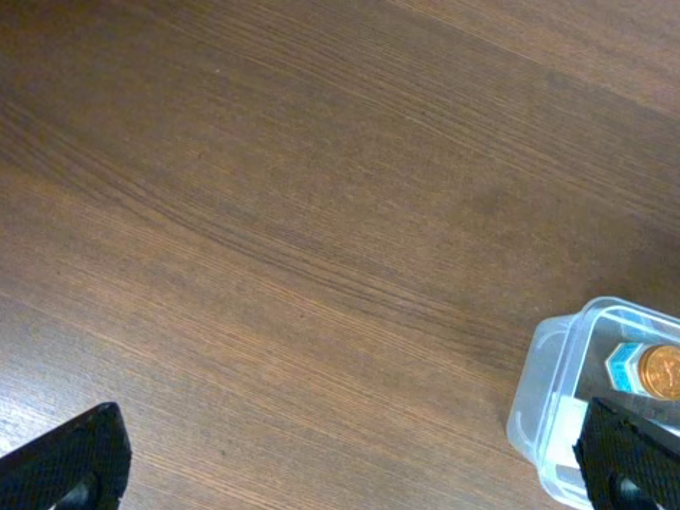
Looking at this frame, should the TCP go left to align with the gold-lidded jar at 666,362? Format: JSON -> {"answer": false}
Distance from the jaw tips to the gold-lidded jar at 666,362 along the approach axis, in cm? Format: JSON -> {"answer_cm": 20.2}
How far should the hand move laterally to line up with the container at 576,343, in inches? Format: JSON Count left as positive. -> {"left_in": -5.5}
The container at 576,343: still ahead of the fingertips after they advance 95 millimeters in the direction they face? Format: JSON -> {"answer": true}
